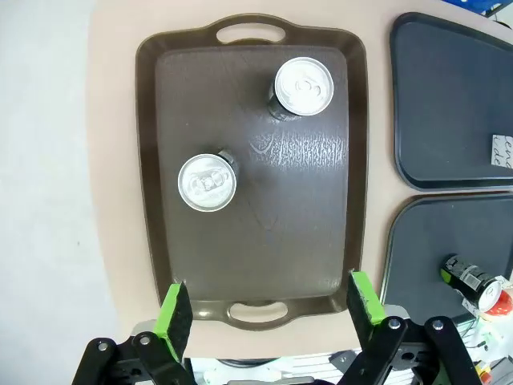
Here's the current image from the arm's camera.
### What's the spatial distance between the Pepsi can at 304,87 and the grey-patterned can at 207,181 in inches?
4.6 inches

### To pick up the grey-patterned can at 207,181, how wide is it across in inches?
2.1 inches

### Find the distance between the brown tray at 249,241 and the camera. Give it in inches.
15.4 inches

